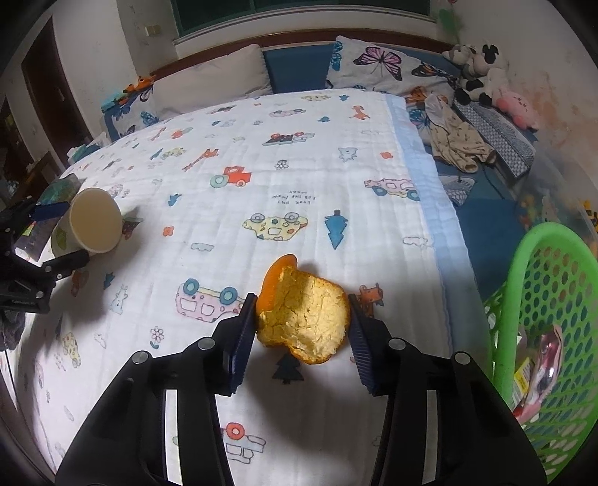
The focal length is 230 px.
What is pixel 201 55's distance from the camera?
0.99 meters

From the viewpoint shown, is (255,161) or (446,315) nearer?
(446,315)

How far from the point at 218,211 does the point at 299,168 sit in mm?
85

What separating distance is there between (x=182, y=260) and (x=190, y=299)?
0.118ft

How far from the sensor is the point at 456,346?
10.0cm

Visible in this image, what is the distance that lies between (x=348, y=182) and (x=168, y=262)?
0.540ft

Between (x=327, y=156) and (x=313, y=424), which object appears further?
(x=327, y=156)

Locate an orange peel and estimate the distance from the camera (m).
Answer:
[302,314], 0.108 m

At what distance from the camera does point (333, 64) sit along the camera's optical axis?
2.548 ft

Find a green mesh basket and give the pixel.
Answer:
(541, 299)

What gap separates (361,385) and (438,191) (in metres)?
0.17

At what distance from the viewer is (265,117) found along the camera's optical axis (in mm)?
303

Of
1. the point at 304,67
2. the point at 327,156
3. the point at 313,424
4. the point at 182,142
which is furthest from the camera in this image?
the point at 304,67

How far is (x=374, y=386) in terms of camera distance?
0.06m

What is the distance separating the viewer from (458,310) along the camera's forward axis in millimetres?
112

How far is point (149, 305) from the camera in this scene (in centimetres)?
14.0

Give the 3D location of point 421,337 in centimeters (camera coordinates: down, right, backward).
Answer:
(5.4, 6.8, -10.9)

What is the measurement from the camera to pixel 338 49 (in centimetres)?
73.5

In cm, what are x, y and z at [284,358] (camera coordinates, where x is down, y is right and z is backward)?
(6.4, -0.9, -11.3)

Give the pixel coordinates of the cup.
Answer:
(93, 224)
